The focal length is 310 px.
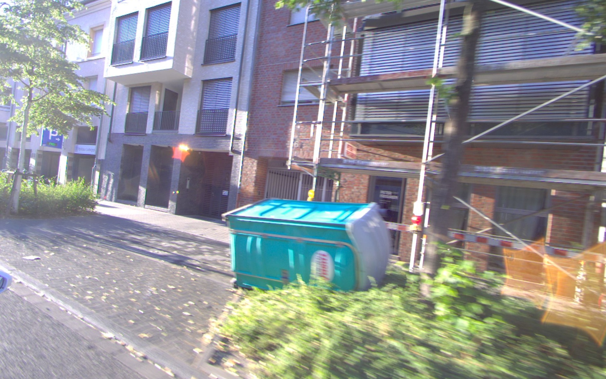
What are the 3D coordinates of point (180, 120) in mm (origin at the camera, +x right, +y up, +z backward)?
(-5406, 3231, -13552)

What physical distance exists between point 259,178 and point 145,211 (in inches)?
224

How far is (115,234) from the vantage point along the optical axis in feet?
25.8

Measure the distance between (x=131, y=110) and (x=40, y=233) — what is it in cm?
1055

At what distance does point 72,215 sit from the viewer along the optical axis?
989 cm

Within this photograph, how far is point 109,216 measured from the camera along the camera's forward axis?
10.7 metres

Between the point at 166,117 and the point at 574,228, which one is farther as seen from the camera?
the point at 166,117

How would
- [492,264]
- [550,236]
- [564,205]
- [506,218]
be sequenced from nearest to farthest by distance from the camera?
[564,205]
[550,236]
[506,218]
[492,264]

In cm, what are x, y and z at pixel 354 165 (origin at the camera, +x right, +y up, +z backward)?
(120, 74, -749)

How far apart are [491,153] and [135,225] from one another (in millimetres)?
10185

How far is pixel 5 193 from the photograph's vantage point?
8660 millimetres

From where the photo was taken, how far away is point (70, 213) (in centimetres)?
1013

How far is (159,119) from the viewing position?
14.7 meters

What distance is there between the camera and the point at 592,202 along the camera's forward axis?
666 cm

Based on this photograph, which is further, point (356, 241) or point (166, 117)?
point (166, 117)

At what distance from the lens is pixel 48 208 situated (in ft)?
29.6

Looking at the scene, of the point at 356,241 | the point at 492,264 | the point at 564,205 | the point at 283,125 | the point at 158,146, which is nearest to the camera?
the point at 356,241

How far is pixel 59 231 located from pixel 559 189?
1120 cm

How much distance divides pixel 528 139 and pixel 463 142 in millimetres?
4654

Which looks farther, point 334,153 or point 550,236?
point 334,153

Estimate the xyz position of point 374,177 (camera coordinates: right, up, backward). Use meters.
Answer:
(2.15, 0.59, -9.53)

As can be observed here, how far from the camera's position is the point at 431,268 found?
8229mm

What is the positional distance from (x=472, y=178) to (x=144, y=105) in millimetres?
14694
